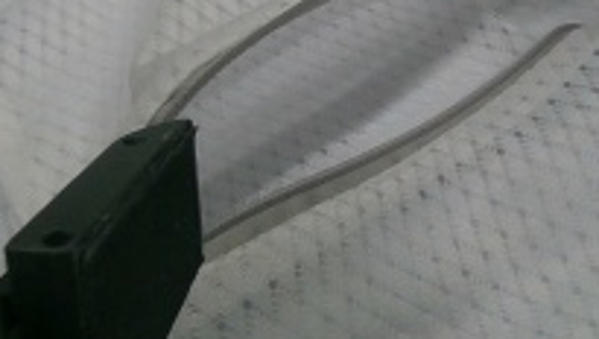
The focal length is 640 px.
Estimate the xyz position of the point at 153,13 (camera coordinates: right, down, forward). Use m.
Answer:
(-0.043, -0.047, 0.190)

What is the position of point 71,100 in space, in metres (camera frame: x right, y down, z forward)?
(-0.062, -0.019, 0.180)

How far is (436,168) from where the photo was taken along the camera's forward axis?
0.153 meters

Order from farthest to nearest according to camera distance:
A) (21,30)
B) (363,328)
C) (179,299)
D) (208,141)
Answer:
(21,30), (208,141), (363,328), (179,299)

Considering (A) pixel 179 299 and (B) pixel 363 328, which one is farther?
(B) pixel 363 328

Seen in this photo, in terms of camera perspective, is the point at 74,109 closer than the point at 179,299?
No

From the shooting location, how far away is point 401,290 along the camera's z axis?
139 millimetres

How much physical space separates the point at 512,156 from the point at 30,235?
0.114 meters

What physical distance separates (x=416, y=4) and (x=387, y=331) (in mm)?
103

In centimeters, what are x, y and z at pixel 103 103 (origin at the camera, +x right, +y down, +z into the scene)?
(-5.3, -1.8, 17.9)

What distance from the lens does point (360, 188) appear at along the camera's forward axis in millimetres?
151

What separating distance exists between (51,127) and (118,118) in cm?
1.7

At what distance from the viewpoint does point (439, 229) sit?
5.73 inches

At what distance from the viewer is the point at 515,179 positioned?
0.149 metres

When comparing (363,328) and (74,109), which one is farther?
(74,109)

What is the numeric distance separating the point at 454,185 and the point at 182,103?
7.5 cm

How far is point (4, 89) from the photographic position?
0.183 m

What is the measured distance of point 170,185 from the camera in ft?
0.298

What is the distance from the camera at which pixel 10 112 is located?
17.8cm

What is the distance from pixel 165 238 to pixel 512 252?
0.280 feet

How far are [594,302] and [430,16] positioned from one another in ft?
0.313

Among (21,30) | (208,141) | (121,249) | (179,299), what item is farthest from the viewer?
(21,30)

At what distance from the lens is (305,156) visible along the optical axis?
0.162 metres
